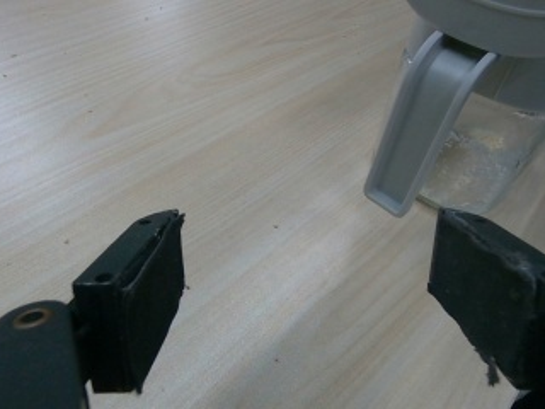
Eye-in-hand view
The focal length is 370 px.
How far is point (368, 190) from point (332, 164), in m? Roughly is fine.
Close to 0.06 m.
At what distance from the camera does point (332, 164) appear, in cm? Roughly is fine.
Its depth is about 22 cm.
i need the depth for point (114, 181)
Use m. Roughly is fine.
0.21 m or so.
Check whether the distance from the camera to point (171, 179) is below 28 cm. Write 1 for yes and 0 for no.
1
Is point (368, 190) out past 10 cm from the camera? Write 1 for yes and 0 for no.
1
